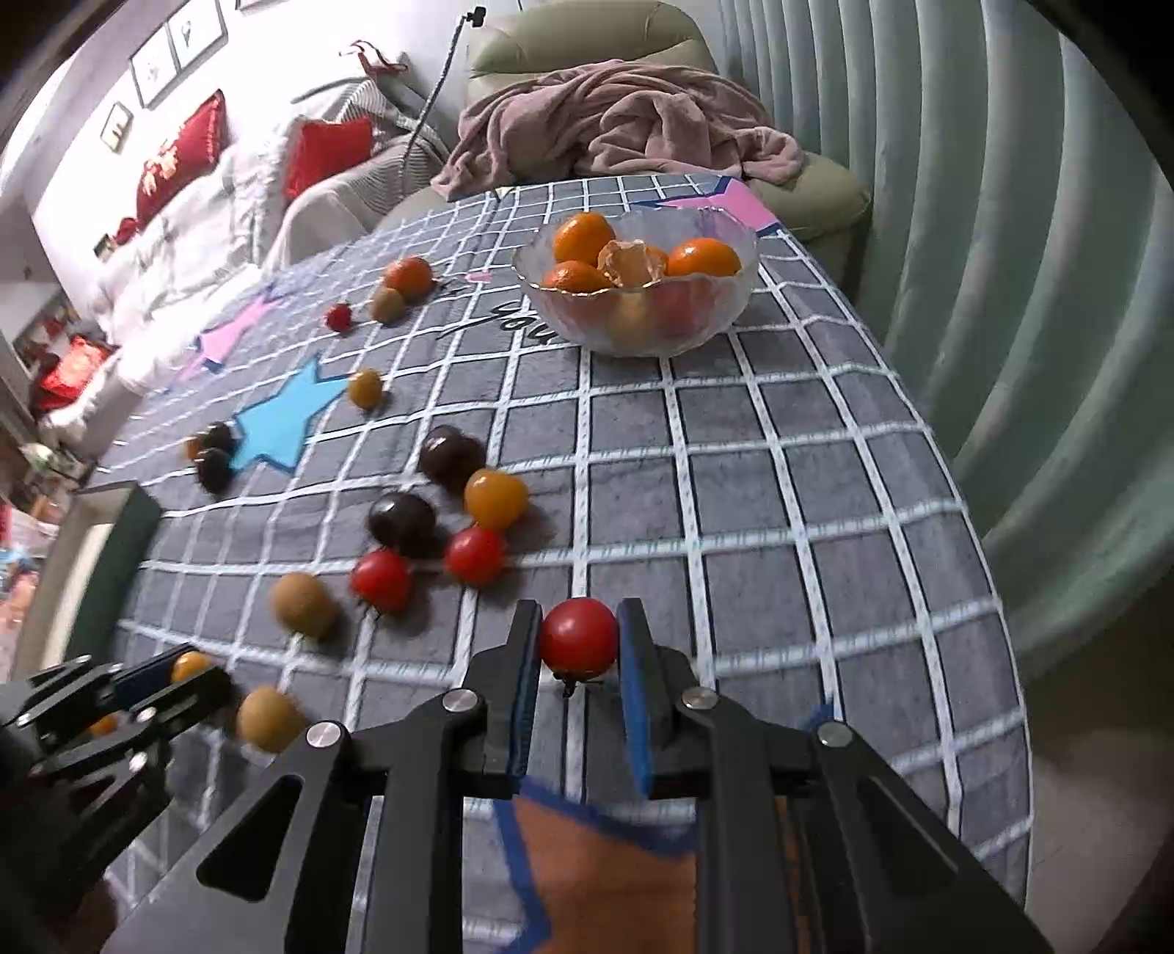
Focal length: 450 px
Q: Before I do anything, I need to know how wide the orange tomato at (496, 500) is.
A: 0.024 meters, roughly.
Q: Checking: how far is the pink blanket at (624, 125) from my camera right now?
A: It's roughly 0.624 meters from the lens.
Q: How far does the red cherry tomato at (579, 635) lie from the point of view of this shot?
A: 0.100 meters.
